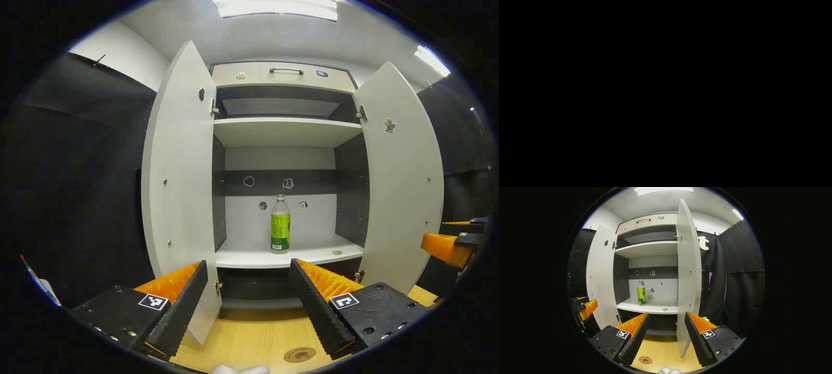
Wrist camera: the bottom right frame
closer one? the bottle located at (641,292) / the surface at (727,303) the bottle located at (641,292)
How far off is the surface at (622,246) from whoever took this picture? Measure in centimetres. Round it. 54 cm
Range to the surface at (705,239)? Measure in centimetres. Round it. 89 cm
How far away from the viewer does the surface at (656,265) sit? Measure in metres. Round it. 0.69 m
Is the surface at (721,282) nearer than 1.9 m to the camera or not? yes
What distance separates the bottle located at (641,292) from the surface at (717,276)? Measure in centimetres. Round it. 103 cm
